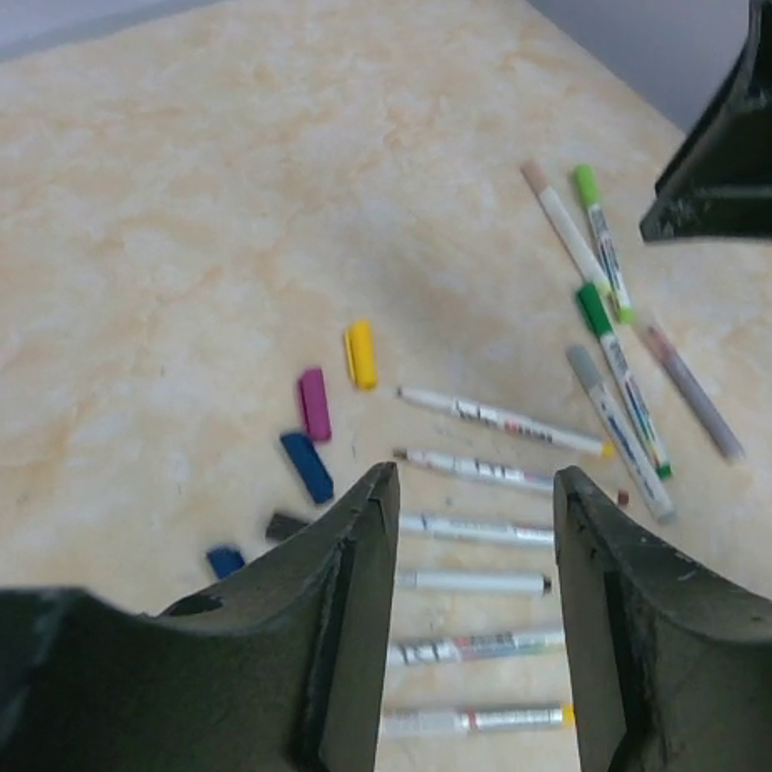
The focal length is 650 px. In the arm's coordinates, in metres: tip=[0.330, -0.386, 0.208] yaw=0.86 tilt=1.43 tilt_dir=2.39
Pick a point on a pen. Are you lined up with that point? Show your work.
Pen: at (512, 422)
Spot straight below the gripper: (387, 644)
Gap right in the picture ≈ 0.062 m
Gap up in the picture ≈ 0.123 m
Picture right, in the arm's axes = (cos(yaw), sin(yaw)) = (cos(0.86), sin(0.86)) = (0.652, 0.758)
Picture up, in the arm's axes = (-sin(yaw), cos(yaw)) = (-0.758, 0.652)
Move = gap right · picture right + gap up · picture up = 0.062 · (0.652, 0.758) + 0.123 · (-0.758, 0.652) = (-0.053, 0.127) m
Target = tip + move = (0.330, -0.386) + (-0.053, 0.127) = (0.277, -0.259) m
Distance to move = √((-0.053)² + 0.127²) = 0.138 m
Lined up (within 0.02 m)? 0.138 ≥ 0.02, so no
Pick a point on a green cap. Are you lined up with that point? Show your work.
Green cap: at (591, 300)
Spot straight below the gripper: (387, 644)
Gap right in the picture ≈ 0.118 m
Gap up in the picture ≈ 0.222 m
Picture right, in the arm's axes = (cos(yaw), sin(yaw)) = (cos(0.86), sin(0.86)) = (0.652, 0.758)
Picture up, in the arm's axes = (-sin(yaw), cos(yaw)) = (-0.758, 0.652)
Move = gap right · picture right + gap up · picture up = 0.118 · (0.652, 0.758) + 0.222 · (-0.758, 0.652) = (-0.091, 0.234) m
Target = tip + move = (0.330, -0.386) + (-0.091, 0.234) = (0.239, -0.152) m
Distance to move = √((-0.091)² + 0.234²) = 0.251 m
Lined up (within 0.02 m)? 0.251 ≥ 0.02, so no
